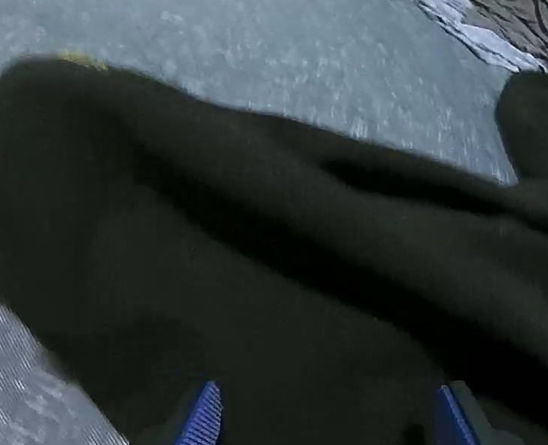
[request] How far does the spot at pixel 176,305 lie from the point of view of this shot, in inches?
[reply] 6.2in
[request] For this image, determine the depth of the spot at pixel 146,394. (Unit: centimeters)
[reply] 14.8cm
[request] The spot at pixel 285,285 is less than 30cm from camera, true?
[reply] yes
